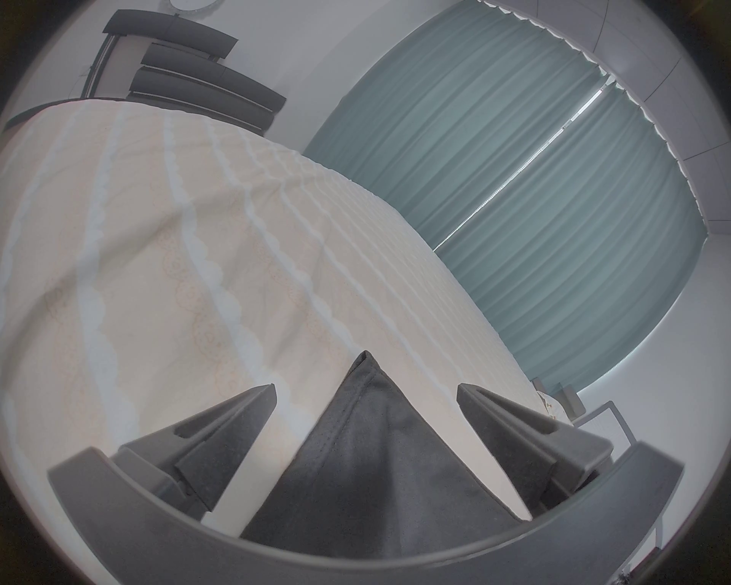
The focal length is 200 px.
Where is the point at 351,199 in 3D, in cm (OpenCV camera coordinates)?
(-3.5, -24.8, 48.9)

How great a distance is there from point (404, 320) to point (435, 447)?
0.523ft

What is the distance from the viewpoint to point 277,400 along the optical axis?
0.100 metres

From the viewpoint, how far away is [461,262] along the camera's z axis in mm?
1296

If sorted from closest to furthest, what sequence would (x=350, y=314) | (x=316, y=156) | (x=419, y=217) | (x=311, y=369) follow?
1. (x=311, y=369)
2. (x=350, y=314)
3. (x=419, y=217)
4. (x=316, y=156)

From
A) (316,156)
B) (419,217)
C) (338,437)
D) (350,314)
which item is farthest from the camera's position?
(316,156)

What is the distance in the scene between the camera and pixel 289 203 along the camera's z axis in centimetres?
25.7

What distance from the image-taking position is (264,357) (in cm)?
11.1

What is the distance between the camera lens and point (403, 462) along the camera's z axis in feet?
0.384

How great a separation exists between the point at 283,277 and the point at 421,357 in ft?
0.603

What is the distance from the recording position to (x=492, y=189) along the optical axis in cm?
108.9

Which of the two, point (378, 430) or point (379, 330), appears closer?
point (378, 430)

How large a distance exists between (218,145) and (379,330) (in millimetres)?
357

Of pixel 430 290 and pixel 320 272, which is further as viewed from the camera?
pixel 430 290

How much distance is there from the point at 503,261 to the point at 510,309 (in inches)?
13.58

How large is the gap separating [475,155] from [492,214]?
1.424 ft

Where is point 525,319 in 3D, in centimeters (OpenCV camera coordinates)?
(114.3, 18.4, 116.0)

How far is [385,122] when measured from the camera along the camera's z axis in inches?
51.14

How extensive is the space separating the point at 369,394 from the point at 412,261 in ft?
1.329

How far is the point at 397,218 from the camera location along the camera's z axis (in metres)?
0.803

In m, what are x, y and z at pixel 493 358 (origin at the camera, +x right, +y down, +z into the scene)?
(0.380, 0.189, 0.501)

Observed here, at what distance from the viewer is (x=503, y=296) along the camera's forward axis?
3.954ft

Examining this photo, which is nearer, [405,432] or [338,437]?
[338,437]
